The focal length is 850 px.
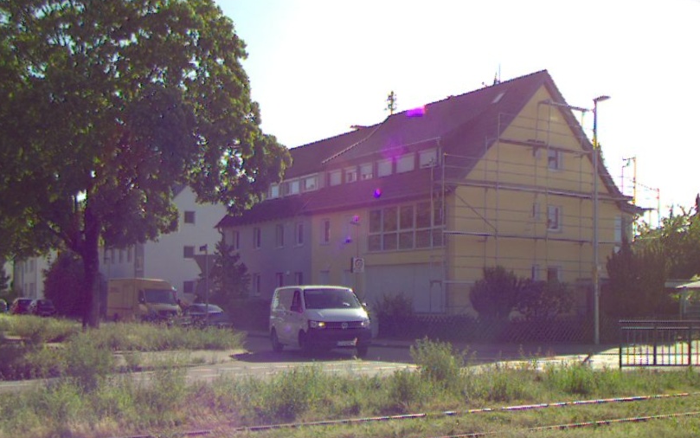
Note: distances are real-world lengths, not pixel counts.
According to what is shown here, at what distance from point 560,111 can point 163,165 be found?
24.0m

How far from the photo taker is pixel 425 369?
12639 millimetres

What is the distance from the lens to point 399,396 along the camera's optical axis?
1108 cm

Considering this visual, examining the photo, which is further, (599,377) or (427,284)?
(427,284)

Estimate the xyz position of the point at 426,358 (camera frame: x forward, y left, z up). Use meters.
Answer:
(13.36, -1.19, -2.12)

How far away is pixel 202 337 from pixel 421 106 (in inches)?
965

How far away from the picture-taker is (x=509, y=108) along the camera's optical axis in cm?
3943

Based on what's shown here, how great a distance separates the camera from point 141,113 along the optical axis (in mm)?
23363

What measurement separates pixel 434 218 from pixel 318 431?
101 ft

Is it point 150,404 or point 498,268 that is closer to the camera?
point 150,404

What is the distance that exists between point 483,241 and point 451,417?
29.3m

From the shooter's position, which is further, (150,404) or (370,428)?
(150,404)

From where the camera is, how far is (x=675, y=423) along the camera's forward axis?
910 centimetres

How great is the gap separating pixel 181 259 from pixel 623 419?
64255 mm

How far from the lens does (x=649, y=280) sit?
38190 mm

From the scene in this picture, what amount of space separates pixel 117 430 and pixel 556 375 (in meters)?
7.52

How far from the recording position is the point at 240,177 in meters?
29.6

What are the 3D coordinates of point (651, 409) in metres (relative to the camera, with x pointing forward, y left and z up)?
(10.95, -3.85, -2.34)

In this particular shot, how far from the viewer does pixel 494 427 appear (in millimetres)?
8429

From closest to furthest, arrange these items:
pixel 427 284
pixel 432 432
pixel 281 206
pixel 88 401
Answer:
pixel 432 432 < pixel 88 401 < pixel 427 284 < pixel 281 206

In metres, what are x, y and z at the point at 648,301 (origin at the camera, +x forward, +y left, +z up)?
(38.49, -13.28, -3.57)

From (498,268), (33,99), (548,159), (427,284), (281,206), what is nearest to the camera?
(33,99)

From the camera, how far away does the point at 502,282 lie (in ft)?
102
